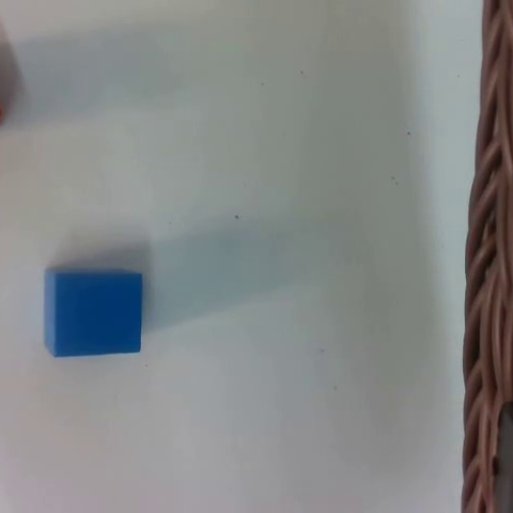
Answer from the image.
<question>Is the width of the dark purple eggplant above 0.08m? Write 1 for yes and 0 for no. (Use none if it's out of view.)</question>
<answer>none</answer>
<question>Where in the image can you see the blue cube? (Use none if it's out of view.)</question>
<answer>column 93, row 312</answer>
